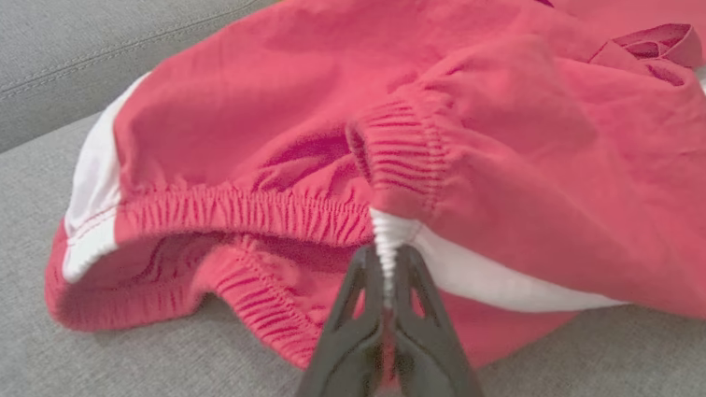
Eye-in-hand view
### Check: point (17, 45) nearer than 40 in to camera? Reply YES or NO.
YES

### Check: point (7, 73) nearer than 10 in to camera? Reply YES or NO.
NO

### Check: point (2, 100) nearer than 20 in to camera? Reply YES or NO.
YES

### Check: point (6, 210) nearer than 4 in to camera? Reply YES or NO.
NO

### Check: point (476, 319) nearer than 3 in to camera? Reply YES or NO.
NO

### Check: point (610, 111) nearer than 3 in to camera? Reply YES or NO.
NO

